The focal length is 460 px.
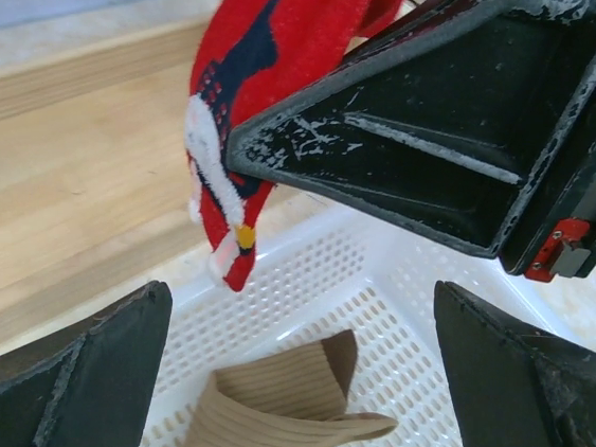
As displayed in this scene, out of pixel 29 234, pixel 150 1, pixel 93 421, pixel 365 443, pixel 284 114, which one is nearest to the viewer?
pixel 93 421

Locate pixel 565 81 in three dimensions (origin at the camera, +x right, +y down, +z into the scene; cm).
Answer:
(6.0, -3.2, 10.2)

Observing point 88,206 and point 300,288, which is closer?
point 300,288

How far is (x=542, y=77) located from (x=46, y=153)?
1.492ft

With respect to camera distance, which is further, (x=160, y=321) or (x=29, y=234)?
(x=29, y=234)

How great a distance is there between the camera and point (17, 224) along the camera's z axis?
1.321 feet

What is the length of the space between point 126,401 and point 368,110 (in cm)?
9.6

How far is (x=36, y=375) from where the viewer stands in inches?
3.01

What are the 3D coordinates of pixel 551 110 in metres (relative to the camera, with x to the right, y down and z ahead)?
(0.059, -0.026, 0.106)

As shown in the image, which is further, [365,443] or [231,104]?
[365,443]

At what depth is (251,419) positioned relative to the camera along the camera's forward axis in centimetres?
29.8

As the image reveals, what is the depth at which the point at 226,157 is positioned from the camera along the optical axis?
0.452 feet

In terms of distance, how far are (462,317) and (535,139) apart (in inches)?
1.93

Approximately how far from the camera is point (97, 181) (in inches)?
17.37

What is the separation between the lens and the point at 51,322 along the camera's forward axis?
0.367 meters

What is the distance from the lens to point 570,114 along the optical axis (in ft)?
0.333

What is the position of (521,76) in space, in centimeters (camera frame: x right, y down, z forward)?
(5.5, -3.6, 11.2)

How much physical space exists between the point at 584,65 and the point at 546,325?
28.4cm

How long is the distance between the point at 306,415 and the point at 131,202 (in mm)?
252

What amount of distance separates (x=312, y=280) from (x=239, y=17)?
264 millimetres

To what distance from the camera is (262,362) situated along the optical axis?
0.367 m

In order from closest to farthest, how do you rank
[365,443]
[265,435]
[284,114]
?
[284,114]
[265,435]
[365,443]

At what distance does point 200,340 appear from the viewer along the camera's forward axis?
32.9 cm
